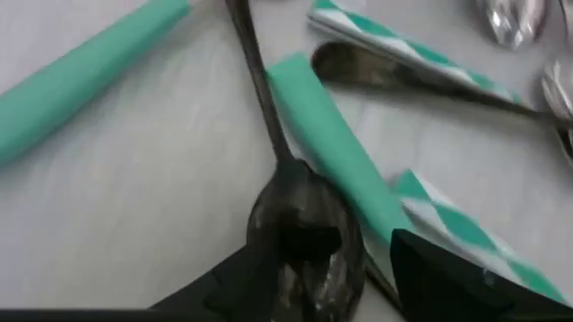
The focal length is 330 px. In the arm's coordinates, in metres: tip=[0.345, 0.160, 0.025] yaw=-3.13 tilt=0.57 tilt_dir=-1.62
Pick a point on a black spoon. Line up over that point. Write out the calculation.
Black spoon: pixel (302, 218)
Where the gripper would land: (333, 240)
Error right in the picture ~ -0.011 m
Error up in the picture ~ 0.007 m
Picture right, in the arm's axes = (cos(yaw), sin(yaw)) = (cos(-3.13), sin(-3.13)) = (-1.000, -0.012)
Picture up, in the arm's axes = (-sin(yaw), cos(yaw)) = (0.012, -1.000)
Move = error right * picture right + error up * picture up = -0.011 * (-1.000, -0.012) + 0.007 * (0.012, -1.000) = (0.011, -0.007) m
Goal = tip + move = (0.345, 0.160) + (0.011, -0.007) = (0.356, 0.153) m
Length of the move = sqrt(0.011**2 + (-0.007)**2) = 0.013 m
Lined up already (within 0.02 m)? 0.013 < 0.02, so yes
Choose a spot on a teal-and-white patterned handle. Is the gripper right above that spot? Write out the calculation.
Teal-and-white patterned handle: pixel (428, 205)
Where the gripper would land: (333, 240)
Error right in the picture ~ 0.041 m
Error up in the picture ~ 0.016 m
Picture right, in the arm's axes = (cos(yaw), sin(yaw)) = (cos(-3.13), sin(-3.13)) = (-1.000, -0.012)
Picture up, in the arm's axes = (-sin(yaw), cos(yaw)) = (0.012, -1.000)
Move = error right * picture right + error up * picture up = 0.041 * (-1.000, -0.012) + 0.016 * (0.012, -1.000) = (-0.041, -0.016) m
Goal = tip + move = (0.345, 0.160) + (-0.041, -0.016) = (0.304, 0.144) m
Length of the move = sqrt((-0.041)**2 + (-0.016)**2) = 0.044 m
Lined up (within 0.02 m)? 0.044 >= 0.02, so no
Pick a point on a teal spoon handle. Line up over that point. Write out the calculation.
Teal spoon handle: pixel (22, 115)
Where the gripper would land: (333, 240)
Error right in the picture ~ -0.115 m
Error up in the picture ~ 0.046 m
Picture right, in the arm's axes = (cos(yaw), sin(yaw)) = (cos(-3.13), sin(-3.13)) = (-1.000, -0.012)
Picture up, in the arm's axes = (-sin(yaw), cos(yaw)) = (0.012, -1.000)
Move = error right * picture right + error up * picture up = -0.115 * (-1.000, -0.012) + 0.046 * (0.012, -1.000) = (0.116, -0.045) m
Goal = tip + move = (0.345, 0.160) + (0.116, -0.045) = (0.461, 0.115) m
Length of the move = sqrt(0.116**2 + (-0.045)**2) = 0.124 m
Lined up already (within 0.02 m)? 0.124 >= 0.02, so no
